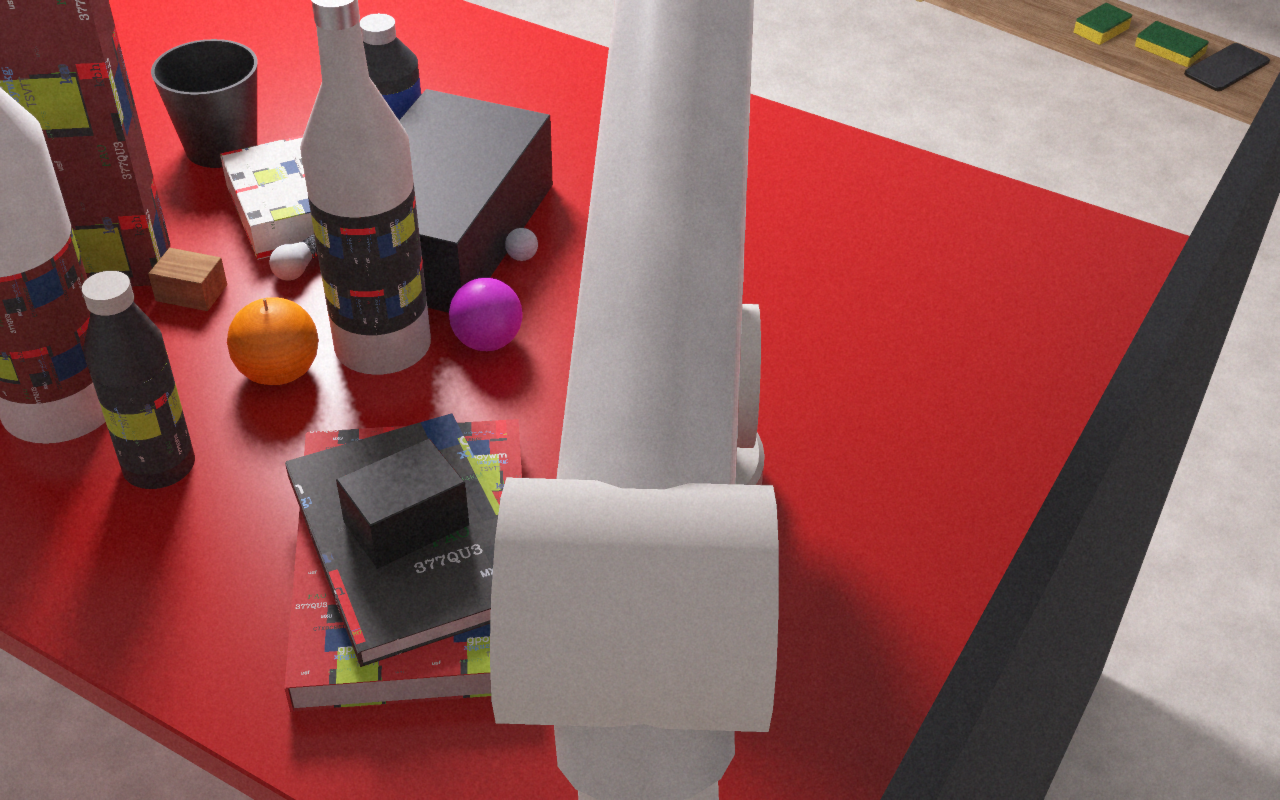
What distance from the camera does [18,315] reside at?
1.028 meters

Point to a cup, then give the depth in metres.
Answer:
[211, 111], 1.312 metres

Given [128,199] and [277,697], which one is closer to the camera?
[277,697]

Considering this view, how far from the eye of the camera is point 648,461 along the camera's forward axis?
0.591 metres

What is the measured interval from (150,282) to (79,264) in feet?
0.602

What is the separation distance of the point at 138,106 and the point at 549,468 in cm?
62.3

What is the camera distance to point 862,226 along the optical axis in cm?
131.2

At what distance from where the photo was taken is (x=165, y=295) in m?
1.220

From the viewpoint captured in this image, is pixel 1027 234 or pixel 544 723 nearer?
pixel 544 723

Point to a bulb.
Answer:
[293,258]

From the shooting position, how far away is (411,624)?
0.942 m

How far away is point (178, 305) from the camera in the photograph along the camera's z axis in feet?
4.018

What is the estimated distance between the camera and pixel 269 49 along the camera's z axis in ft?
4.961

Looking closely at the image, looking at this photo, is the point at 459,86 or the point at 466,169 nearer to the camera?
the point at 466,169

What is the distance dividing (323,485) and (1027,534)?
1.629ft

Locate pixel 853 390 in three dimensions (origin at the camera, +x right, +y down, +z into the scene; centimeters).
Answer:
(16.4, -0.7, 116.2)

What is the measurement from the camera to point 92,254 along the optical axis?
47.81 inches

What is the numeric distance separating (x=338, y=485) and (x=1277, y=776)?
1139 millimetres

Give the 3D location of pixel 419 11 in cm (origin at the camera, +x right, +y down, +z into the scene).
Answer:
(-22.9, -40.3, 157.0)
